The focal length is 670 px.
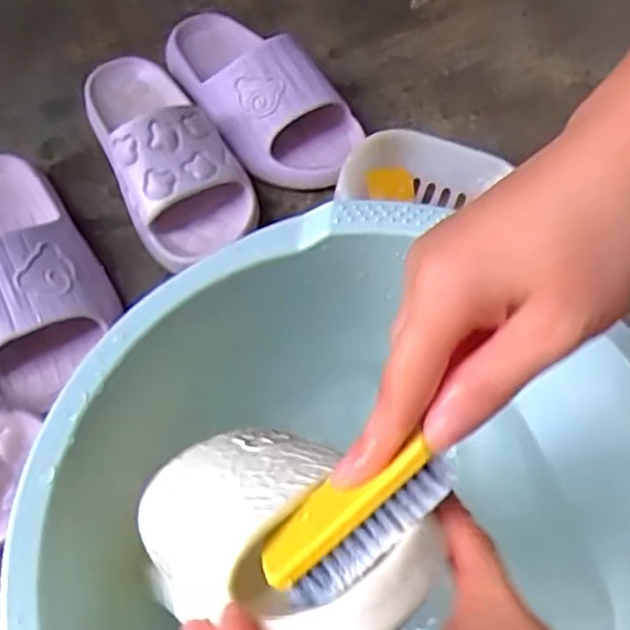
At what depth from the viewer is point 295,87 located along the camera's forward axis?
1.977 feet

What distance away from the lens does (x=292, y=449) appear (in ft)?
1.000

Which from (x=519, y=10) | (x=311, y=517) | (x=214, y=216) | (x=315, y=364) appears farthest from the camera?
(x=519, y=10)

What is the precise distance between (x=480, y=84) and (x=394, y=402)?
0.541m

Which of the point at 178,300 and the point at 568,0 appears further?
the point at 568,0

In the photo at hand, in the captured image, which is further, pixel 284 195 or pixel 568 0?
pixel 568 0

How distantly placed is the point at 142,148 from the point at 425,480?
1.322ft

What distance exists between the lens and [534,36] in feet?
2.412

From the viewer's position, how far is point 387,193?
0.593 meters

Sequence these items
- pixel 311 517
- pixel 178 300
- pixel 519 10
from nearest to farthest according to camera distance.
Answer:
pixel 311 517
pixel 178 300
pixel 519 10

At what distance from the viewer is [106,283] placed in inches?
21.54

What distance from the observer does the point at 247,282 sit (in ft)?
1.334

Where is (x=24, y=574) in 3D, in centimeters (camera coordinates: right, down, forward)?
(-13.3, 11.9, 30.9)

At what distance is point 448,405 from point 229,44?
57.0cm

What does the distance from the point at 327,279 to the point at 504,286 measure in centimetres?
21.9

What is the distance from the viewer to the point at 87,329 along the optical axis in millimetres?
519

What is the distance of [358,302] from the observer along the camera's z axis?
0.452 metres

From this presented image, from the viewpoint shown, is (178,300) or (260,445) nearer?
(260,445)

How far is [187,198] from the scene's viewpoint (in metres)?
0.555

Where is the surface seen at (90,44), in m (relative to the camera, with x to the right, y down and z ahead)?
(-0.240, -0.289, 0.719)

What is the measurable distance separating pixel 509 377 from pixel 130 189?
1.358 feet

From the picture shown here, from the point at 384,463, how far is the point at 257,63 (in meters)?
0.460

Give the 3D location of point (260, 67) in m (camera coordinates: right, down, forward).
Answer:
(-0.049, -0.221, 0.602)
